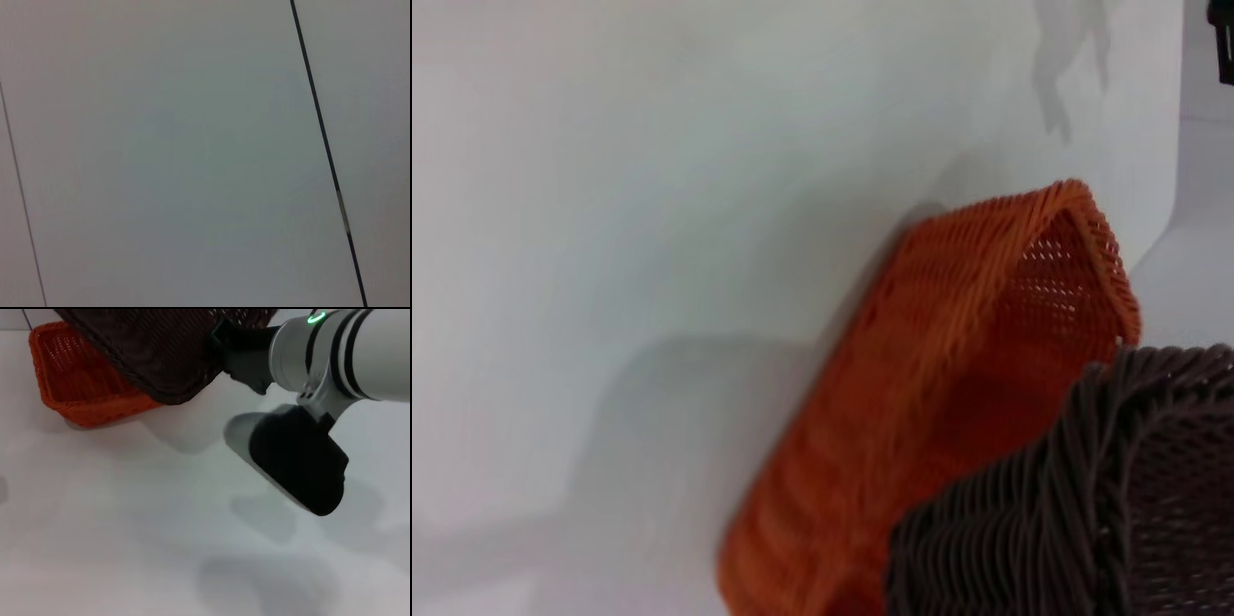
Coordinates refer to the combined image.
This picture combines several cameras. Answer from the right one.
> depth from camera for point (805, 252)
1. 20.4 cm
2. 37.3 cm
2
> Which lies at a shorter distance from the camera: point (462, 55) or point (524, 510)?
1. point (462, 55)
2. point (524, 510)
1
> Work out how much farther point (719, 174) lies from the camera than point (628, 77) does.
1. 20.5 cm
2. 9.4 cm
3. 4.3 cm
3
> depth from camera for point (859, 386)
1. 38.4 cm
2. 20.9 cm
1
